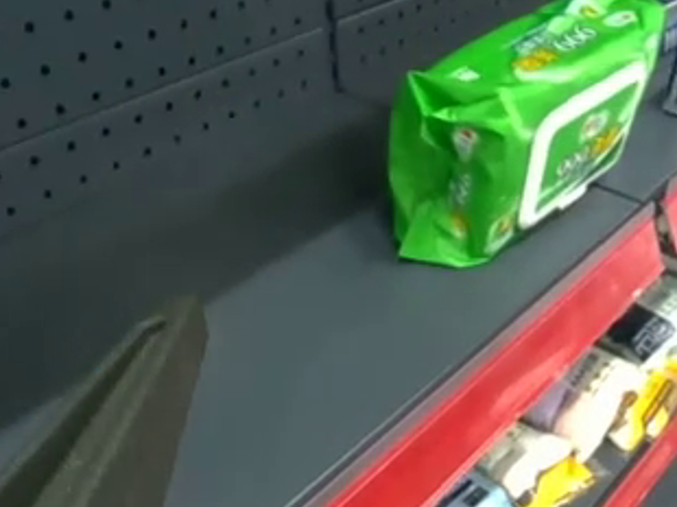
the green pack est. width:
110 mm.
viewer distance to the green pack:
365 mm.
